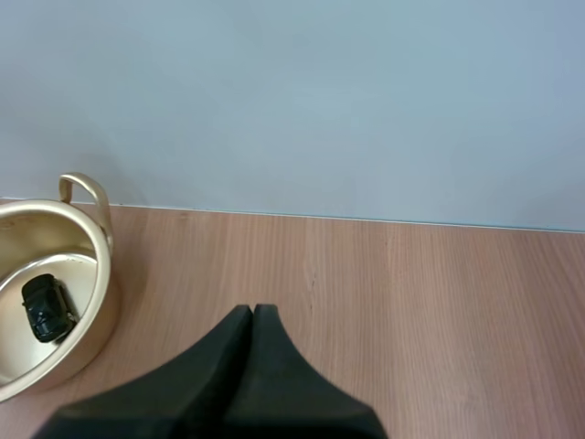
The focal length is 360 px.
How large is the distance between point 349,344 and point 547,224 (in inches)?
9.50

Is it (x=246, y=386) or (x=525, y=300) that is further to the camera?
(x=525, y=300)

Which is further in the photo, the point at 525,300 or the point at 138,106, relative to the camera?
the point at 525,300

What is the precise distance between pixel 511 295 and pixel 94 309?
1.161 ft

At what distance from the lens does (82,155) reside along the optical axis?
1.042ft

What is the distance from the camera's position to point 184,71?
0.232 m

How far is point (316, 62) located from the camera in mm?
220

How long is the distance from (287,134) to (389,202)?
13.0 centimetres

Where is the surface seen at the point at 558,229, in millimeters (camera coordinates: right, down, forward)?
(274, 6, 364)

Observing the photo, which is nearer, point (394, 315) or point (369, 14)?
point (369, 14)

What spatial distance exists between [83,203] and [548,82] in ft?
1.422

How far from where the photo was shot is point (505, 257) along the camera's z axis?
1.138 ft

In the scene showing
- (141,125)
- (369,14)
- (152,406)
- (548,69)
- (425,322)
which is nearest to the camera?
(152,406)

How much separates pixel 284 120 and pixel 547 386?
0.301m

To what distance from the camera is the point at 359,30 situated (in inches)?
7.89

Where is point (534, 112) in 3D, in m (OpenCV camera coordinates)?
(0.165, -0.077, 0.242)

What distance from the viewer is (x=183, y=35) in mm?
209

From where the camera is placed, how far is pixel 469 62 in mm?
213

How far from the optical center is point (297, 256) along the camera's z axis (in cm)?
35.2

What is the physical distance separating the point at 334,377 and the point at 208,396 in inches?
10.21

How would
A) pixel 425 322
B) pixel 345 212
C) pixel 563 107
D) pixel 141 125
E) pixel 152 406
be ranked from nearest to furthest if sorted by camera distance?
pixel 152 406 < pixel 563 107 < pixel 141 125 < pixel 425 322 < pixel 345 212

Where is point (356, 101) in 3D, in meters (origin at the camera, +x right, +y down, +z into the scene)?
(0.042, -0.084, 0.245)

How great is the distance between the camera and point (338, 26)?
0.652 ft
